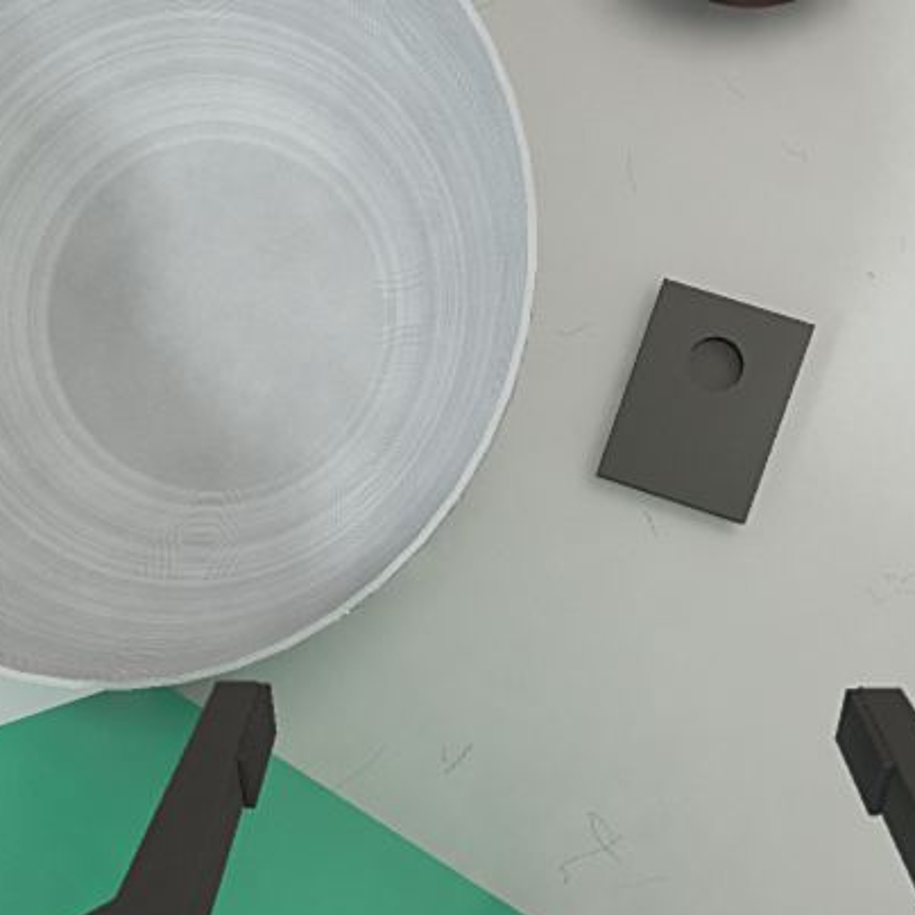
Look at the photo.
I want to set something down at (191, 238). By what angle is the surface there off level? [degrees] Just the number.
0

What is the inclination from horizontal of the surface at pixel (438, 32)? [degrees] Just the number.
71

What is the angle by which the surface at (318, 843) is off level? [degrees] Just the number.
90

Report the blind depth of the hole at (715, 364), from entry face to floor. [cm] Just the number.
0.6

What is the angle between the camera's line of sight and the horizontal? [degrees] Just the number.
82

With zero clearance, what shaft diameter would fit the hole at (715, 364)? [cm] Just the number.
1.6

